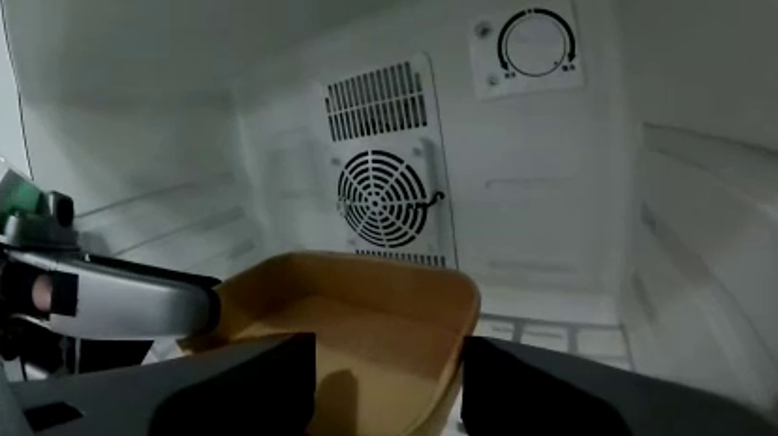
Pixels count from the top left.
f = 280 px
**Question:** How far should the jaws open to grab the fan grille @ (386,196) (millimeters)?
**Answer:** Approx. 80 mm

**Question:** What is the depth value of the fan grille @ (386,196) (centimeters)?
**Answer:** Approx. 21.1 cm

